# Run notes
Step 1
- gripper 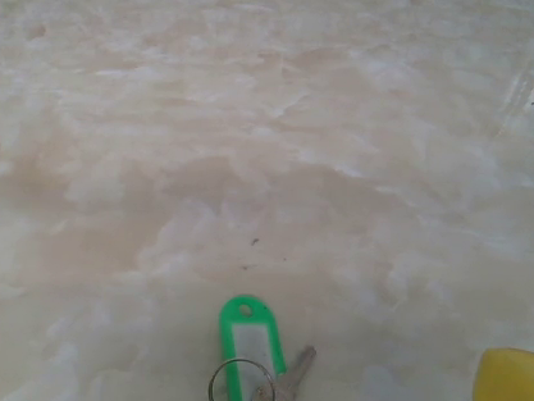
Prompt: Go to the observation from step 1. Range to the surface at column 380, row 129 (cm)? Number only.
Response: 27.8

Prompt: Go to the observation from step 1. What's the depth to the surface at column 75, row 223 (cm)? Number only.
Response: 22.2

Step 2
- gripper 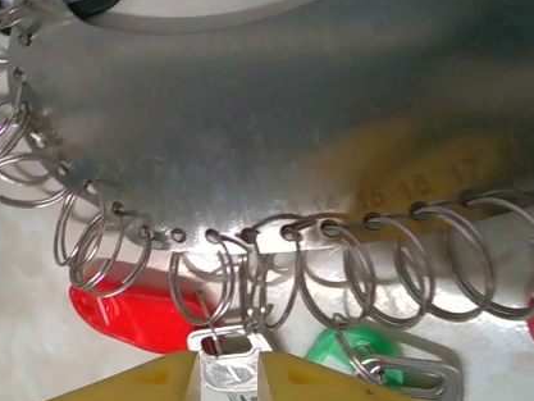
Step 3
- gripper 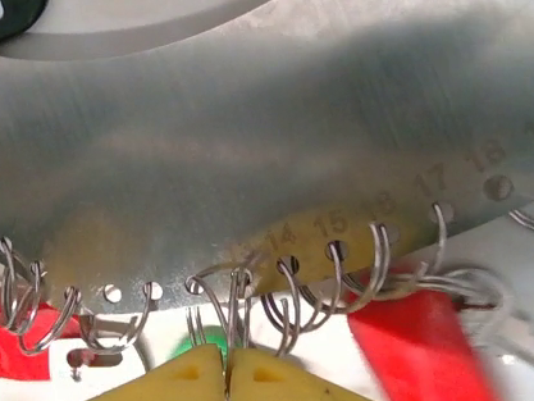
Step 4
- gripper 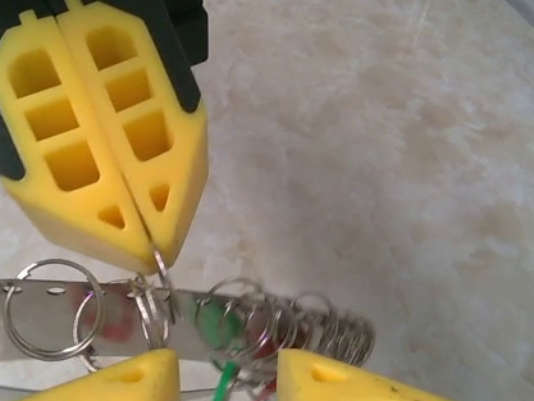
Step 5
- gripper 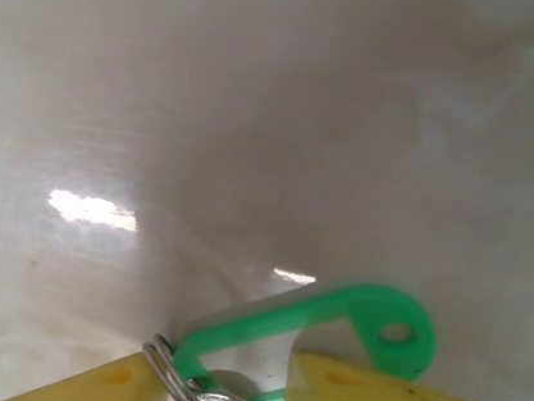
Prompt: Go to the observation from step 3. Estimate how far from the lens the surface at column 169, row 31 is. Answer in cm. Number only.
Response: 9.9

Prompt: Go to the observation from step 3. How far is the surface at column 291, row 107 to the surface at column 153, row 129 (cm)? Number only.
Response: 2.8

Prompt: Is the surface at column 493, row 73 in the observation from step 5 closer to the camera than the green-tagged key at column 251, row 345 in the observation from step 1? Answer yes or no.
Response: Yes.

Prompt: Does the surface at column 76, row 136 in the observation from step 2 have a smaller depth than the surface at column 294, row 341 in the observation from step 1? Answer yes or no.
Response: Yes.

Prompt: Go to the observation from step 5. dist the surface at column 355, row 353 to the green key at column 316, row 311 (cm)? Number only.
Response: 1.1

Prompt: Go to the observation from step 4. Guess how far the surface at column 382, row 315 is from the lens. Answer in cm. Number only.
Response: 37.7

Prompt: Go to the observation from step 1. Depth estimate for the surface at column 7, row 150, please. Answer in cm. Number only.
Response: 25.0

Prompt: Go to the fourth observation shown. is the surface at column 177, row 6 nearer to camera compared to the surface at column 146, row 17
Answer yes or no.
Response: No.

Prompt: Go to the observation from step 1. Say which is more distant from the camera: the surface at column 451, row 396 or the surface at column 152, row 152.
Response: surface at column 152, row 152

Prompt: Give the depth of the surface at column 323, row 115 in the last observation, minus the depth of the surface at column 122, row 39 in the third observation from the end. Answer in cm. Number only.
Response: -2.8

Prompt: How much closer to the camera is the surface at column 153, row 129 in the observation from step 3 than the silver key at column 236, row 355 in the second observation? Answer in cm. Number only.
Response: 3.5

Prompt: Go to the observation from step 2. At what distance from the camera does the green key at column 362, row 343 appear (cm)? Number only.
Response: 12.0

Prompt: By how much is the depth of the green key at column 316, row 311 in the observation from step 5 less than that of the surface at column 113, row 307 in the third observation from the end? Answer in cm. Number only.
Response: 2.4

